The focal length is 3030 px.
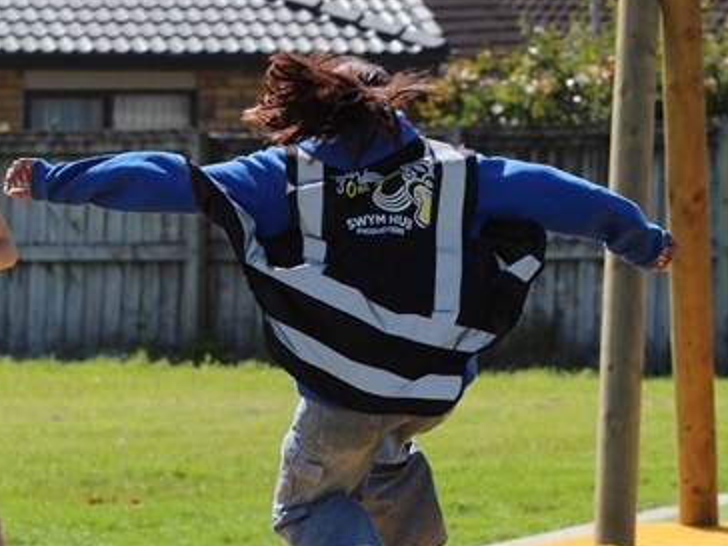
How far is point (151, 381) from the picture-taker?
23829 millimetres

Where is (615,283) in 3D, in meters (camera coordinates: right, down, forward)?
(1.15, 0.05, 13.99)

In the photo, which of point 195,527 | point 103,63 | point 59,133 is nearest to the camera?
point 195,527

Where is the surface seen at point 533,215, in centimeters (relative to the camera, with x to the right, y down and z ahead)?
(42, -14, 759)

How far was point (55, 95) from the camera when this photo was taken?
108ft

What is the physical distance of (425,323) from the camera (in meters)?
7.47

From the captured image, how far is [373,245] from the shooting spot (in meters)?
7.47

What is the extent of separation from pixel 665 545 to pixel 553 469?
4.01 meters

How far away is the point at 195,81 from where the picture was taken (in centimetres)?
3320

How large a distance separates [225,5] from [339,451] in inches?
1031

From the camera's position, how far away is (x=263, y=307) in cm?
765

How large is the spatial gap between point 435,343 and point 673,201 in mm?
6875

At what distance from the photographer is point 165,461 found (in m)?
18.3

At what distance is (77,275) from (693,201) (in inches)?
478

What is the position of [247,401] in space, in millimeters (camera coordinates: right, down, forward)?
(-861, 943, 22311)

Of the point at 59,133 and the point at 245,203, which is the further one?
the point at 59,133

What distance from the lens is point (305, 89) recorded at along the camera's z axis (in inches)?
296

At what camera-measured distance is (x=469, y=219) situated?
24.8 ft

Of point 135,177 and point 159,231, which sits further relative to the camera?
point 159,231

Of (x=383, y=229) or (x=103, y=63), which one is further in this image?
(x=103, y=63)

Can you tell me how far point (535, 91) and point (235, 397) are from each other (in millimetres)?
5159

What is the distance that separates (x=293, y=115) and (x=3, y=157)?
18099 mm

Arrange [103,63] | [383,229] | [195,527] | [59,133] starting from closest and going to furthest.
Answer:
[383,229] < [195,527] < [59,133] < [103,63]
